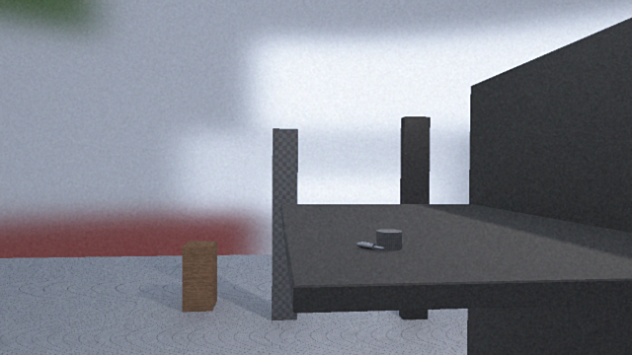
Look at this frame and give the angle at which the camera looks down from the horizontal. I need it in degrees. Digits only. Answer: 1
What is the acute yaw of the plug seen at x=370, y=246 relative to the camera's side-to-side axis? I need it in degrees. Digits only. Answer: 44
